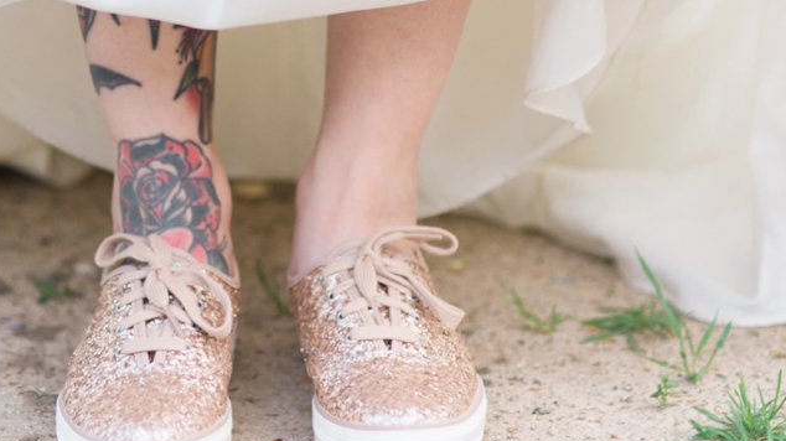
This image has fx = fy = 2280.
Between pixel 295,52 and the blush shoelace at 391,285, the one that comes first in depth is the blush shoelace at 391,285.
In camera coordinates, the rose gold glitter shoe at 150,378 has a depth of 129 centimetres.
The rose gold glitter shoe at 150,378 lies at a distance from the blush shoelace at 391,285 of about 16 centimetres.
